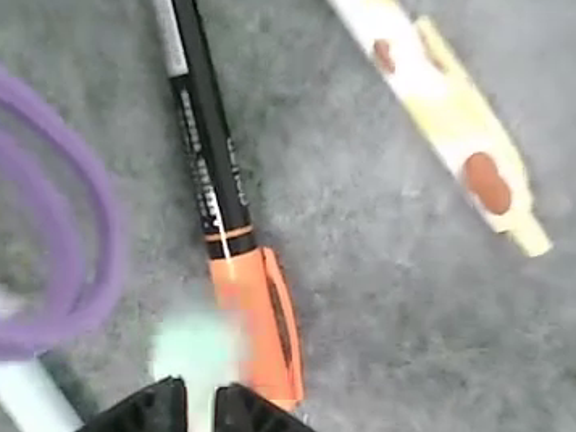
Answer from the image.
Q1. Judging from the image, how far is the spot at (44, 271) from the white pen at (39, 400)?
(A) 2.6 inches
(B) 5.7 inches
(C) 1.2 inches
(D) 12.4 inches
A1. C

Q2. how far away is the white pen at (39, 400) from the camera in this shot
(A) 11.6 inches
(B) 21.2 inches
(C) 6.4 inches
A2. C

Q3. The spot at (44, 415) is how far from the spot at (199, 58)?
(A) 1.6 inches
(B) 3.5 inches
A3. B

